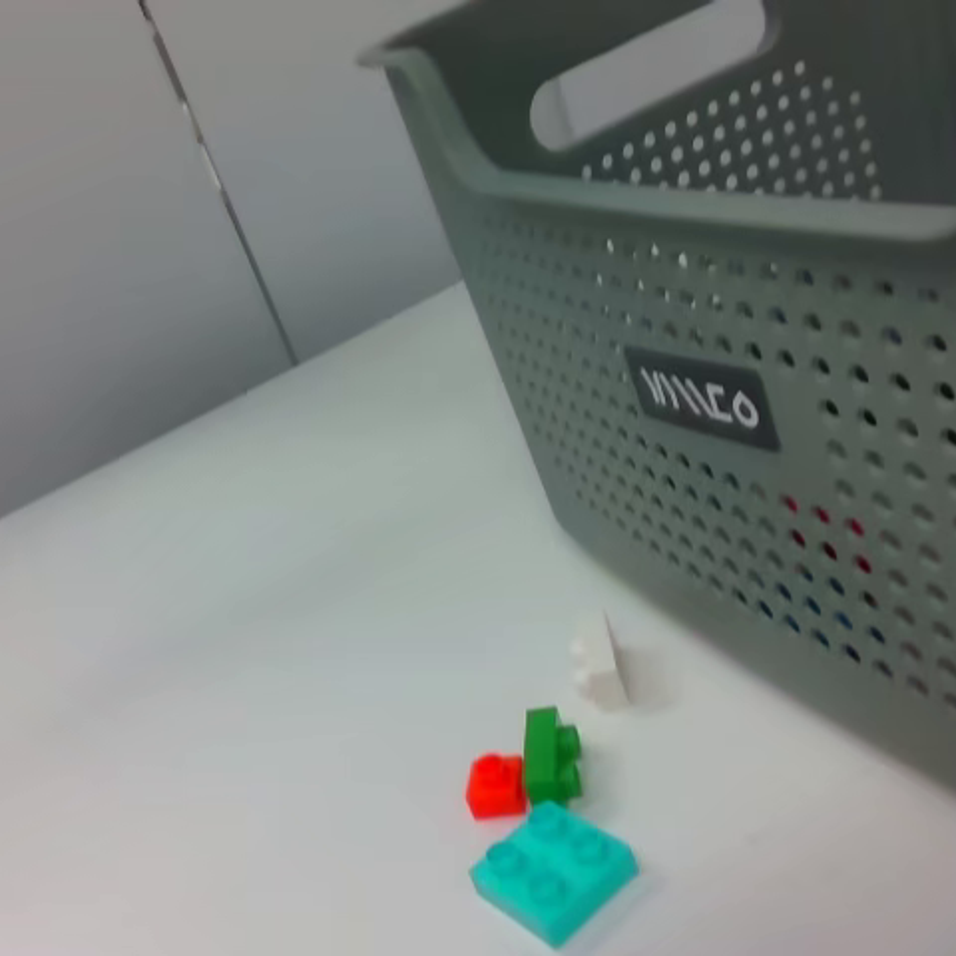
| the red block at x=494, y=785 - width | 0.6 in |
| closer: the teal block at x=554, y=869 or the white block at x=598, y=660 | the teal block |
